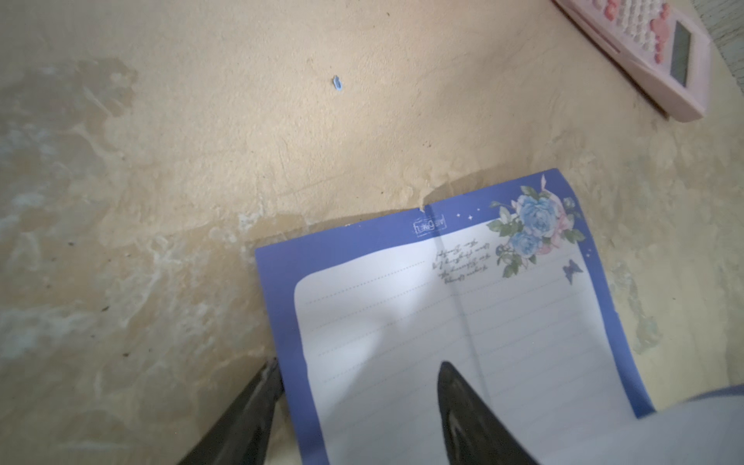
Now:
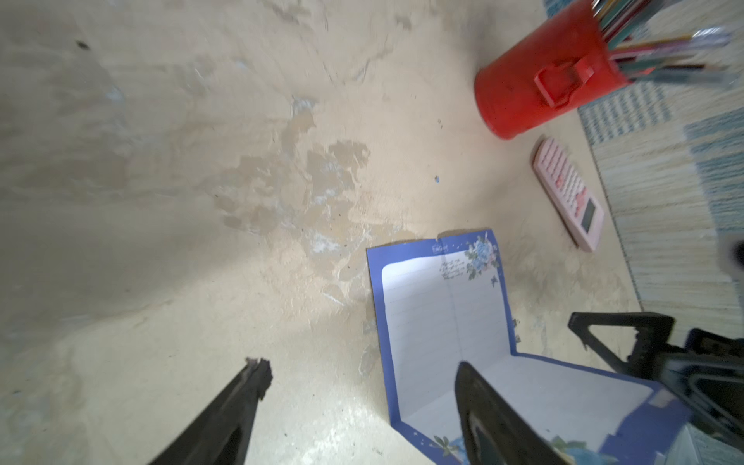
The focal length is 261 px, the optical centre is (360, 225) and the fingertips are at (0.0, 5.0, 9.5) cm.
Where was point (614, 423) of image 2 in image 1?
out of view
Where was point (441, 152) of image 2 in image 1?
[336, 24]
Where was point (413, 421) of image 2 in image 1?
out of view
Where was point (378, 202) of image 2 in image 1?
[186, 177]
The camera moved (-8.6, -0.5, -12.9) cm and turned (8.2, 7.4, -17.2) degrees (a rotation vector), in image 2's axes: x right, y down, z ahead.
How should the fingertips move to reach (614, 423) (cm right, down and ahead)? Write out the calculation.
Same point in image 1: out of view, so can't triangulate
Depth ≈ 16.2 cm
Right of the camera ≈ 15.9 cm
Down from the camera ≈ 11.6 cm
Offset = (right, down, depth) - fingertips = (15.9, 11.6, 16.2) - (0.0, 5.0, 9.5) = (15.9, 6.6, 6.7) cm
Between the fingers? no
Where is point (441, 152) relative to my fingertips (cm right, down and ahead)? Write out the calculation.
Same point in image 1: (336, 24)
Lens distortion: small
Without the rotation = (336, 24) rotated by (-8.2, -7.4, 17.2) degrees = (356, 74)
Disparity in x = 356 - 441 = -85 px
Pixels from centre = 356 - 360 = -4 px
Depth = (focal length * move right - pixels from centre * move ahead) / disparity = (261 * (-8.6) - (-4) * (-12.9)) / (-85) = (-2244.6 - 51.6) / (-85) = -2296.2 / (-85) = 27.0 cm
Right of the camera ≈ 8.4 cm
Down from the camera ≈ -7.0 cm
Offset = (right, down, depth) - fingertips = (8.4, -7.0, 27.0) - (0.0, 5.0, 9.5) = (8.4, -12.0, 17.5) cm
Between the fingers? no
